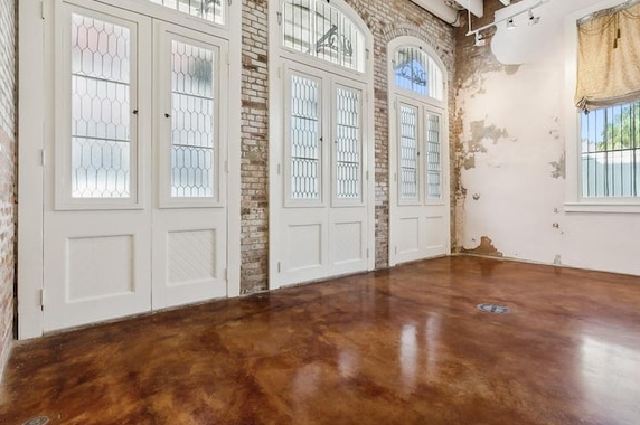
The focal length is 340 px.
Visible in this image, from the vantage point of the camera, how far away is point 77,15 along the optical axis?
108 inches

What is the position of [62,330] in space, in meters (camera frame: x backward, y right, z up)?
(-2.71, -2.02, -0.92)

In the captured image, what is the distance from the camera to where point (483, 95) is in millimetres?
5959

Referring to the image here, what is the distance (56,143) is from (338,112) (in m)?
3.09

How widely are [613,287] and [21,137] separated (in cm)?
591

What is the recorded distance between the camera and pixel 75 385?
194 cm

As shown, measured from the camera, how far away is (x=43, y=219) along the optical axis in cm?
263

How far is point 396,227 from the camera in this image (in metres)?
5.31

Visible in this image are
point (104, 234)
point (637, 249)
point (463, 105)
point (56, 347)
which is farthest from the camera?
point (463, 105)

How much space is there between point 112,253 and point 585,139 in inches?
238

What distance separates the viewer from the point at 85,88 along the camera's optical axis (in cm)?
280

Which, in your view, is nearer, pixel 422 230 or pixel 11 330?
pixel 11 330

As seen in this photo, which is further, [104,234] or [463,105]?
[463,105]

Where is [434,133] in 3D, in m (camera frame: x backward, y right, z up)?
(-6.06, 2.05, 1.41)

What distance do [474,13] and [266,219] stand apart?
17.5 ft

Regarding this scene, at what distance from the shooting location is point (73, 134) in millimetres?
2751

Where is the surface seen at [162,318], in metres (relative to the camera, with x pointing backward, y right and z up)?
(-3.01, -1.37, -0.92)

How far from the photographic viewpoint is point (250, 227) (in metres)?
3.76

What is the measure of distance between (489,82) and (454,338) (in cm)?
500

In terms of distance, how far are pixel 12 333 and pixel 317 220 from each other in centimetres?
296

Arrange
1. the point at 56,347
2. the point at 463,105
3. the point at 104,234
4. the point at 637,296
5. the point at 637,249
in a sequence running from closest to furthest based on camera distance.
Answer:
the point at 56,347
the point at 104,234
the point at 637,296
the point at 637,249
the point at 463,105

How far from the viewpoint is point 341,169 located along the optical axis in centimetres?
460
